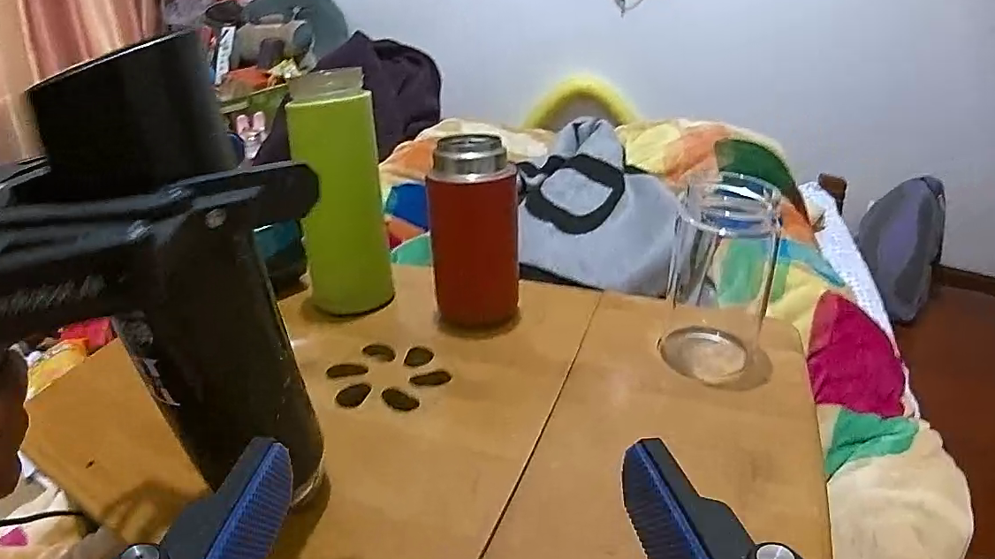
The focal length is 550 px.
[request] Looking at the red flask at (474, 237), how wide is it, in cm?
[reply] Roughly 5.8 cm
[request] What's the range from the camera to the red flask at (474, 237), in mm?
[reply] Roughly 354 mm
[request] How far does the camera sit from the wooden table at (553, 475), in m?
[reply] Roughly 0.258 m
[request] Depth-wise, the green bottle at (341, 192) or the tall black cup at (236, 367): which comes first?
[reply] The tall black cup
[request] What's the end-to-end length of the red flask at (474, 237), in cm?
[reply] Roughly 13.5 cm
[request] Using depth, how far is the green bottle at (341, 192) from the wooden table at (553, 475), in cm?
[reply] Roughly 23.6 cm
